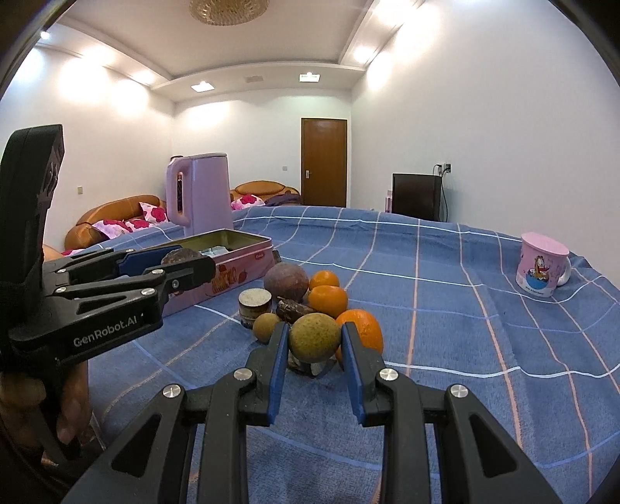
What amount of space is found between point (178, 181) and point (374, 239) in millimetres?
466

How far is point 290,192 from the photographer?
3896 mm

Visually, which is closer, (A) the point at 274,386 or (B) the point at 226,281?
(A) the point at 274,386

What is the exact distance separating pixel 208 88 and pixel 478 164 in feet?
14.848

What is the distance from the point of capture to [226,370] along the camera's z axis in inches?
6.49

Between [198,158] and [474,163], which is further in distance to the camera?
[474,163]

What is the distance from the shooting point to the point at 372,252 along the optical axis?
1.437ft

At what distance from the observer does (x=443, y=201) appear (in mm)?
1537

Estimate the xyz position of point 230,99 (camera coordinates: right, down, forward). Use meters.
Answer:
(-1.600, -3.265, 3.601)

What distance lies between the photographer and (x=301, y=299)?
0.870ft

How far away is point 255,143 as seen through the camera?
3984mm

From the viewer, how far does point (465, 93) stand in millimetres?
1020

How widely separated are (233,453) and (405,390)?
5.6cm

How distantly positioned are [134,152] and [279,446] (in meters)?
4.157

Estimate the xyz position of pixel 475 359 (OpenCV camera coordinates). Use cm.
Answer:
(14.2, 8.1, 16.1)

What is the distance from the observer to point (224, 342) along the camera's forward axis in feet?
0.645

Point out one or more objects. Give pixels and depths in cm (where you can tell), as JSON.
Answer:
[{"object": "smaller brown fruit", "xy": [266, 327], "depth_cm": 19.6}, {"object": "greenish-brown round fruit", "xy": [315, 338], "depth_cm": 10.9}, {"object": "orange", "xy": [362, 328]}]

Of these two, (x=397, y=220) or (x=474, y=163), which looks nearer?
(x=397, y=220)
